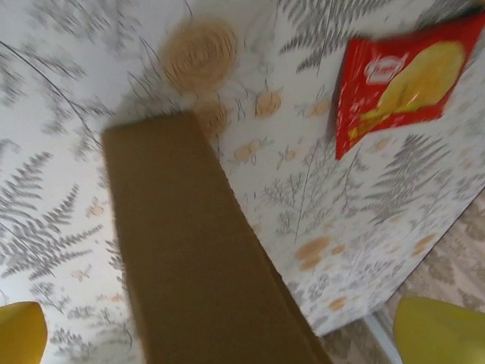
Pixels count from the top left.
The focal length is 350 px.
Q: lateral/vertical alignment correction for the red snack packet @ (399, 80)
Measure in m. Round it. Reply in plain English.
A: Roughly 0.11 meters to the right and 0.04 meters up.
Q: How far must I push the gripper forward so the fingertips line up with the red snack packet @ (399, 80)? Measure in m. Round it. Reply in plain English.
A: 0.15 meters forward.
